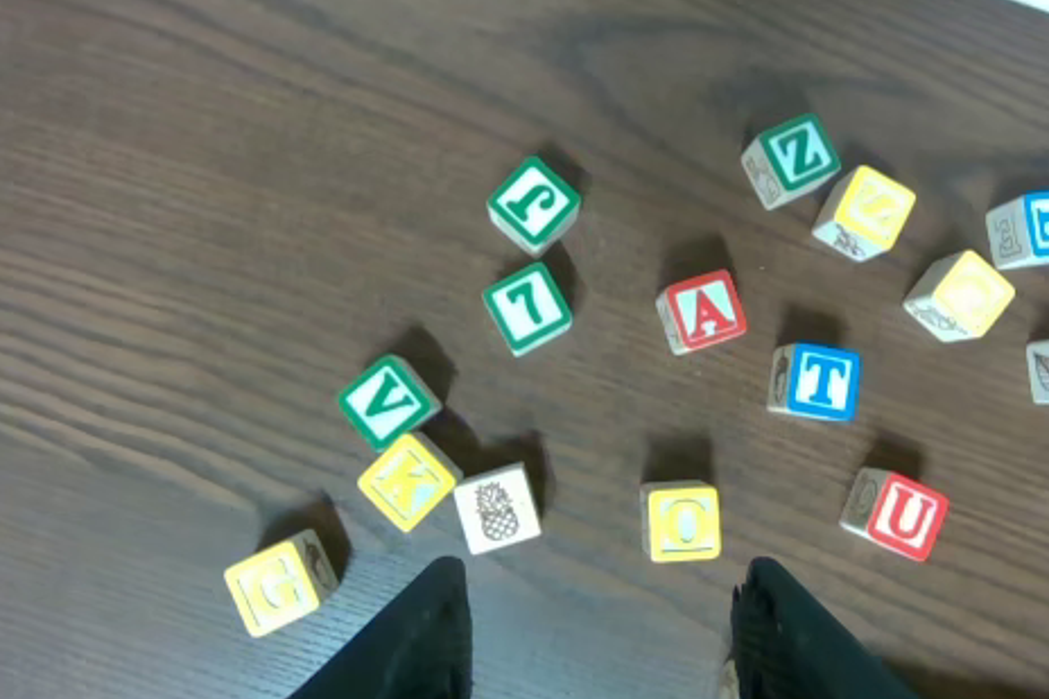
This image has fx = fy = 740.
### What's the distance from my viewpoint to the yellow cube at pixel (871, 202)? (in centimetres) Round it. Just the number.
33

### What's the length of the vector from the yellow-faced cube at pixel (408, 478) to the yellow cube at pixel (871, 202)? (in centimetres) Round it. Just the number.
24

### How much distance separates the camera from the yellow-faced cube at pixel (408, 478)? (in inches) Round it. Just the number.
12

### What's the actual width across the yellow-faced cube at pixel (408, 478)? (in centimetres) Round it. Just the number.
3

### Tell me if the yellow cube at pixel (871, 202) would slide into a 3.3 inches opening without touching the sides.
yes

